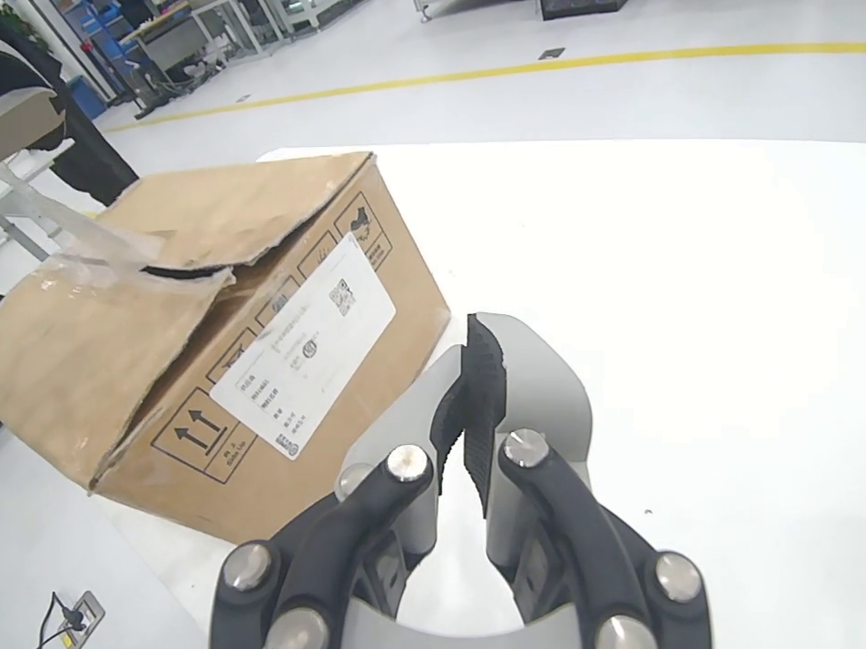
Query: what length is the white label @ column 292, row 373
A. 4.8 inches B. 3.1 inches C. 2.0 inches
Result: A
